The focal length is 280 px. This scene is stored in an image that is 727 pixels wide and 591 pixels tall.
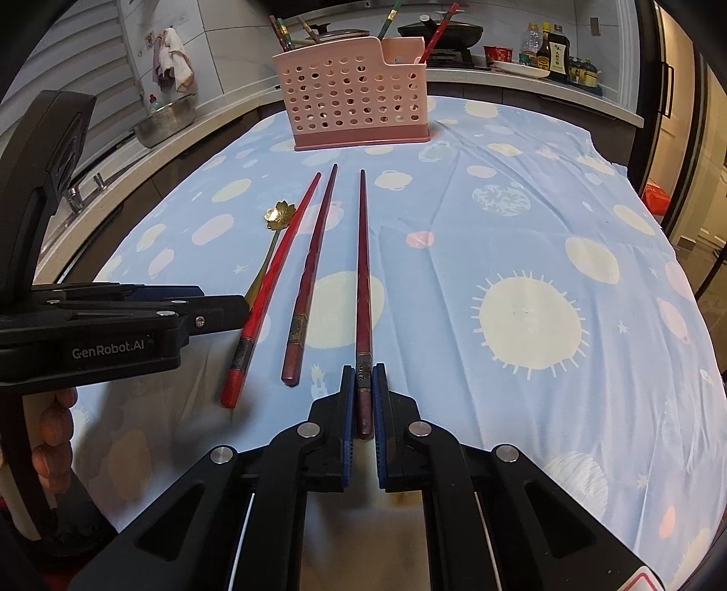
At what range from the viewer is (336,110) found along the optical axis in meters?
0.288

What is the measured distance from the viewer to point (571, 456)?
8.5 cm

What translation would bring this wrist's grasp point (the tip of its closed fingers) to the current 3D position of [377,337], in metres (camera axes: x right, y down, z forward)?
(0.005, -0.021, 0.012)

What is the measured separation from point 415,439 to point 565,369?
0.310 feet

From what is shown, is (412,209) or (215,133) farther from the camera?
(215,133)

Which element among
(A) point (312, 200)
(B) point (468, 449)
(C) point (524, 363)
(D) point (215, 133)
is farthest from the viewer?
(D) point (215, 133)

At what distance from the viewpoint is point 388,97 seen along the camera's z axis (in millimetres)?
268

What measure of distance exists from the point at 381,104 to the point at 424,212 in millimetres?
188

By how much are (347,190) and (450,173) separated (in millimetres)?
99

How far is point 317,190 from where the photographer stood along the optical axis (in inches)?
9.73

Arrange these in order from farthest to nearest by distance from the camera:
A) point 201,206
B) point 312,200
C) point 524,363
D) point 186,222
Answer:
point 201,206, point 186,222, point 312,200, point 524,363

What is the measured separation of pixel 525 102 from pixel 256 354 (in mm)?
923

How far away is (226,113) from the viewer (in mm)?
624

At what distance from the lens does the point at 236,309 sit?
5.52 inches

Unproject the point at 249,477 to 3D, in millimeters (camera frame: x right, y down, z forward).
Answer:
(-31, 46, 61)

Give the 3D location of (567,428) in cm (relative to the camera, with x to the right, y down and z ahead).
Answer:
(9.1, 5.5, 9.4)

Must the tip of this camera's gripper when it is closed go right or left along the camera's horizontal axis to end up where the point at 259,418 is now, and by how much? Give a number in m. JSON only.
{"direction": "left", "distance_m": 0.052}

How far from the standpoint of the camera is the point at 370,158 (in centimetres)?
28.1

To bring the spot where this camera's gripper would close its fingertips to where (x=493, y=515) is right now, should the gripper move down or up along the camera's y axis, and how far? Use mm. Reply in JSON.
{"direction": "down", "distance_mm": 17}

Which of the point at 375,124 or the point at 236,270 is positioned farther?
the point at 375,124

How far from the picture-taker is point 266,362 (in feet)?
0.460

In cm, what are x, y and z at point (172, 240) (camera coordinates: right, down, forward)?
(-20.7, -7.1, 24.6)

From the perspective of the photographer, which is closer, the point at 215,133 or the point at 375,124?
the point at 375,124

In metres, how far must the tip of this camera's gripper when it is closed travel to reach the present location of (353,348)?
0.019

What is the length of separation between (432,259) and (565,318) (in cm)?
8.9

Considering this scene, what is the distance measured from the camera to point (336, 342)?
0.468 feet

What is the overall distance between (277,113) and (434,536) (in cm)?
68.7
